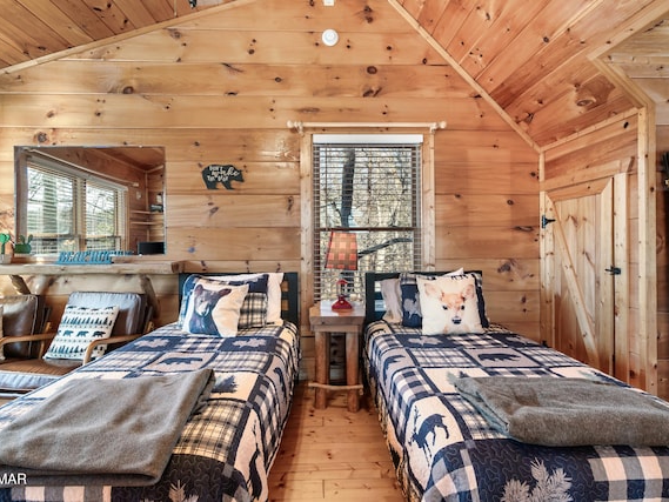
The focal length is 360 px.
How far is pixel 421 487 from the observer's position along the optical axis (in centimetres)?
125

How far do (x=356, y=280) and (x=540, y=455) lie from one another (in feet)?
6.84

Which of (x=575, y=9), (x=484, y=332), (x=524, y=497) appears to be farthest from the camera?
(x=484, y=332)

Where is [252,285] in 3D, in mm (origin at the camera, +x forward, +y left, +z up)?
(2716, 611, -255)

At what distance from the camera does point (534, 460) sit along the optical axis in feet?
3.45

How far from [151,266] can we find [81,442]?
1924 mm

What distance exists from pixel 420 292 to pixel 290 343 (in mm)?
962

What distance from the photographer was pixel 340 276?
309cm

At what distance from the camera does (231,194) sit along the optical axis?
10.1 feet

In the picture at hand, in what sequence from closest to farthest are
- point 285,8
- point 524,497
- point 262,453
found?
point 524,497 < point 262,453 < point 285,8

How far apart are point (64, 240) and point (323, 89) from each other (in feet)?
8.26

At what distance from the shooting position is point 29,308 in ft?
9.16

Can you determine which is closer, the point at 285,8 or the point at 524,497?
the point at 524,497

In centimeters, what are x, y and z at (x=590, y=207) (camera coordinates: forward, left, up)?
(250, -184, 31)

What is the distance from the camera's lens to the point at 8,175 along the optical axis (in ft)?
10.1

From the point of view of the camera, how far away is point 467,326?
7.88ft

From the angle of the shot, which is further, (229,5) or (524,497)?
(229,5)

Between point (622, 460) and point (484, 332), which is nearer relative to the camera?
point (622, 460)

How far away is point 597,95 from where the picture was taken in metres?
2.24

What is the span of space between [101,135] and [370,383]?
2.94 meters

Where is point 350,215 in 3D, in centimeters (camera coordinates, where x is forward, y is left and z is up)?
(309, -15, 30)

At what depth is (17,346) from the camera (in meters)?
2.72

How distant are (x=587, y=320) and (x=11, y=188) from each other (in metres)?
4.67
